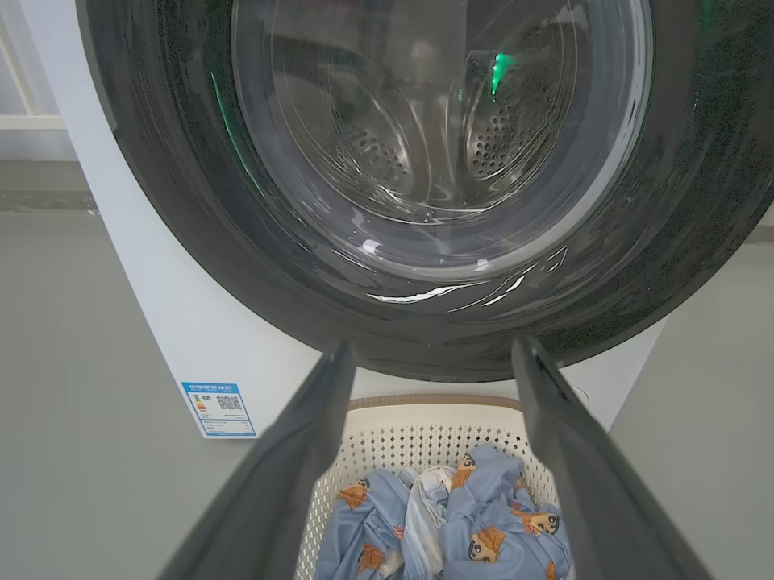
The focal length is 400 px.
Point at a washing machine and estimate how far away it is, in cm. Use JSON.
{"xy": [416, 178], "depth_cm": 39.9}
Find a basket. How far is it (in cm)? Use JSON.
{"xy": [401, 432], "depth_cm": 49.1}
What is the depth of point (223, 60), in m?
0.288
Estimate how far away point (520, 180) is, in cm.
39.2
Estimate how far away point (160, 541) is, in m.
0.440
